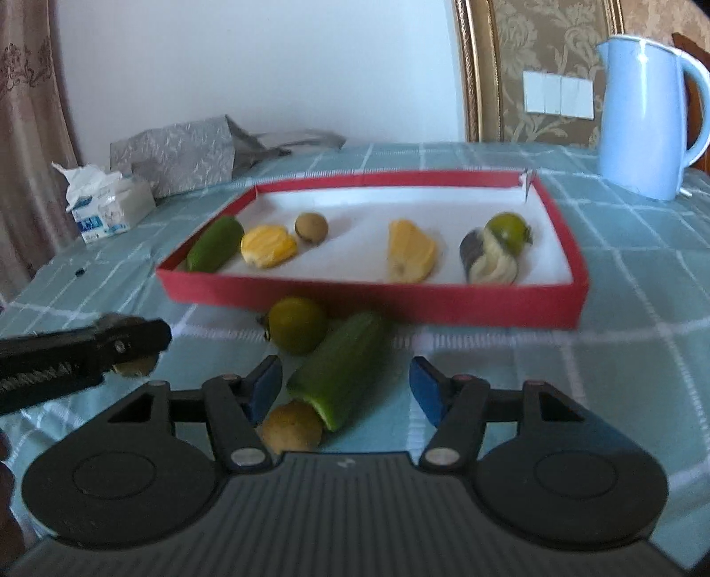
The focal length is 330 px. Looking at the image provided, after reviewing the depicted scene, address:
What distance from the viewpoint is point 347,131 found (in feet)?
2.402

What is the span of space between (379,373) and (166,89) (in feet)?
3.117

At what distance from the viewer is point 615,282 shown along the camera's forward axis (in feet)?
0.632

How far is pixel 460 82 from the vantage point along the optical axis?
1.799 feet

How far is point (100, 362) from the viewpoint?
100 millimetres

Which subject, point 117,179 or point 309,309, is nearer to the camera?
point 309,309

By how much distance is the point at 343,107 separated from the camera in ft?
2.294

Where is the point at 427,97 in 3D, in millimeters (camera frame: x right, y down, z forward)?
(188, -417, 651)

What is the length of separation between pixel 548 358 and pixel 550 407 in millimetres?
105

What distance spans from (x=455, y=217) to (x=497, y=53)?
0.476m

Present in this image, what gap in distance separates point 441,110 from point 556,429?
2.490ft

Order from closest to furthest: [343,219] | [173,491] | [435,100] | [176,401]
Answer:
[173,491] < [176,401] < [343,219] < [435,100]

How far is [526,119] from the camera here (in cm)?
55.2

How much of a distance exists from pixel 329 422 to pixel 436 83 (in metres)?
0.738

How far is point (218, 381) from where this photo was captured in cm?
9.0

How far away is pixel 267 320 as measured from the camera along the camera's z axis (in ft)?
0.617

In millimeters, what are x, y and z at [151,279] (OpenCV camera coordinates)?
(-198, -2, 298)

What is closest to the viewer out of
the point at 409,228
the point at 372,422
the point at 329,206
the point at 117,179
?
the point at 372,422

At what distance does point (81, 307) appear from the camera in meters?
0.282

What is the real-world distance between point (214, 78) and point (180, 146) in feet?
1.137

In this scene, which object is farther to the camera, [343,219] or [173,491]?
[343,219]

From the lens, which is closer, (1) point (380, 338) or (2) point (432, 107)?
(1) point (380, 338)

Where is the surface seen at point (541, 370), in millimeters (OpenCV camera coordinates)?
(108, 48, 153)
